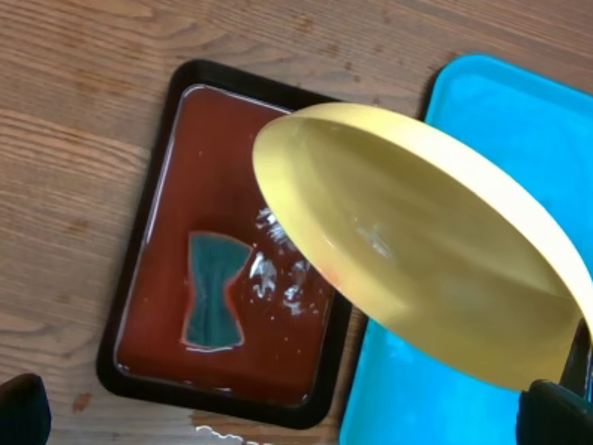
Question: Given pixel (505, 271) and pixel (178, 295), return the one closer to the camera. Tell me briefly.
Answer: Pixel (505, 271) is nearer.

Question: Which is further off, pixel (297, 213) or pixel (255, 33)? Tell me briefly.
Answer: Probably pixel (255, 33).

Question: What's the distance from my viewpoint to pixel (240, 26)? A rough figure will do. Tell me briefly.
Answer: Around 17 in.

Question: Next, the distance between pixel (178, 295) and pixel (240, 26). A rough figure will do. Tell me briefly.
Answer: Estimated: 10 in.

